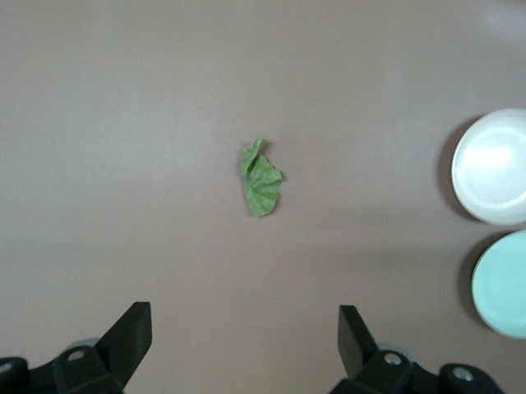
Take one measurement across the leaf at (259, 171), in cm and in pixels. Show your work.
True span ≈ 12.5 cm
Edge pixels: (252, 143), (270, 211)
Span in the image = √((270 - 252)² + (211 - 143)²) = 70 px
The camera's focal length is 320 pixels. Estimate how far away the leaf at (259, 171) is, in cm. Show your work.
Depth = focal length × true span / span in the image = 320 × 12.5 / 70 = 57.1 cm
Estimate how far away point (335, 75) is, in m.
0.565
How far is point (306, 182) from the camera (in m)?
0.582
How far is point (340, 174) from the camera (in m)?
0.581
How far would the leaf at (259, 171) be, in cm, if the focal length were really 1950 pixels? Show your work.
Depth = focal length × true span / span in the image = 1950 × 12.5 / 70 = 348.2 cm
